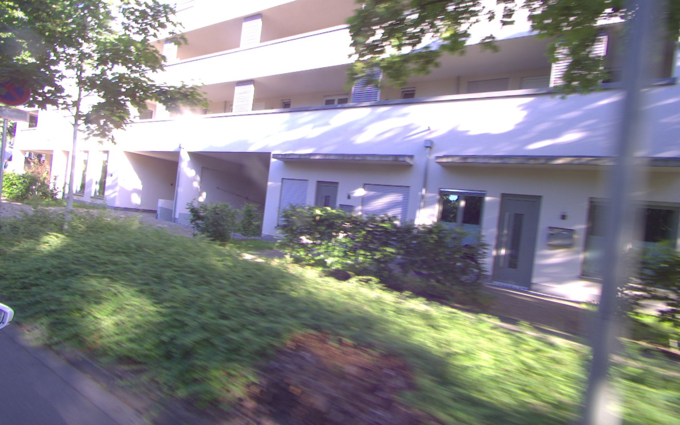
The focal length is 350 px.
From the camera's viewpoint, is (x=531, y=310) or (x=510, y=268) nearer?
(x=531, y=310)

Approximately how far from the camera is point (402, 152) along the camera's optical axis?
11.5 metres

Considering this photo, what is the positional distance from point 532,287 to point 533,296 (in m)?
0.89

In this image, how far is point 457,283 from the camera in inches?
268

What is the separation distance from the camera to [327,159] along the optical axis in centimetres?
1225

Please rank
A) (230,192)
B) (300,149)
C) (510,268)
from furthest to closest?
(230,192), (300,149), (510,268)

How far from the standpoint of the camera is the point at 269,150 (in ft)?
48.2

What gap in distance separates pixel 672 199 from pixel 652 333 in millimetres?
3781

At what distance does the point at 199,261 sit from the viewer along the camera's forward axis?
4599 mm

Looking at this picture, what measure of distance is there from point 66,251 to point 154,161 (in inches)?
804

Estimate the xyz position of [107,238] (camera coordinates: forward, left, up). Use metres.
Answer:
(5.43, 3.63, -0.25)

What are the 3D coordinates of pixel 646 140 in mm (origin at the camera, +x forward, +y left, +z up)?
(1678, -1464, 375)

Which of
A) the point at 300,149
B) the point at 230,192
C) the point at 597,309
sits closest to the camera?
the point at 597,309

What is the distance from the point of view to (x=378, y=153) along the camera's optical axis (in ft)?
39.3

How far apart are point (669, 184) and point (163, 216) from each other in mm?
20647

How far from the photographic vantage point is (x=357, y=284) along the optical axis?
25.3ft

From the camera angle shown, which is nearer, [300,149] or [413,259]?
[413,259]

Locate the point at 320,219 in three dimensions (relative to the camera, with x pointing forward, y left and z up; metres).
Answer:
(8.44, 0.50, 0.06)

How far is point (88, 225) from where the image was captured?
6384 mm

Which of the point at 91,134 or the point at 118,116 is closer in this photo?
the point at 118,116

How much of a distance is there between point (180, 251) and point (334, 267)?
421 cm

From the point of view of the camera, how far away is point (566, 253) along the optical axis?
8.98 metres

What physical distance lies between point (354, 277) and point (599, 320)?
489 centimetres
